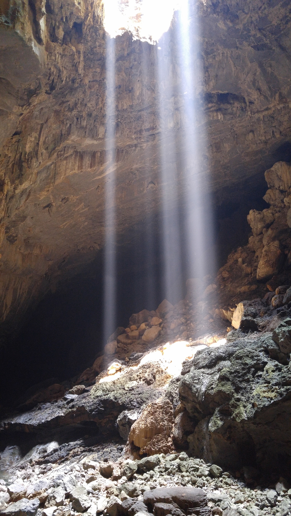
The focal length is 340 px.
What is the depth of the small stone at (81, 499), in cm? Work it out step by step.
Opposite edges: (75, 487), (83, 511)
Real size ≈ 27.4 cm
Size in the image = √((83 − 75)² + (511 − 487)²) = 25 px
Depth = focal length × real size ÷ size in the image = 340 × 27.4 ÷ 25 = 372.6 cm
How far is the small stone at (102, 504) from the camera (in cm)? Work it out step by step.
Opposite edges: (103, 496), (100, 512)
Real size ≈ 16.2 cm
Size in the image = √((103 − 100)² + (512 − 496)²) = 16 px
Depth = focal length × real size ÷ size in the image = 340 × 16.2 ÷ 16 = 344.2 cm
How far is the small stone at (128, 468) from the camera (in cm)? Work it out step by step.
Opposite edges: (130, 459), (122, 476)
Real size ≈ 22.9 cm
Size in the image = √((130 − 122)² + (476 − 459)²) = 19 px
Depth = focal length × real size ÷ size in the image = 340 × 22.9 ÷ 19 = 409.8 cm
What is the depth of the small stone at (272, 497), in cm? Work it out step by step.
Opposite edges: (272, 489), (272, 506)
Real size ≈ 15.4 cm
Size in the image = 506 − 489 = 17 px
Depth = focal length × real size ÷ size in the image = 340 × 15.4 ÷ 17 = 308.0 cm
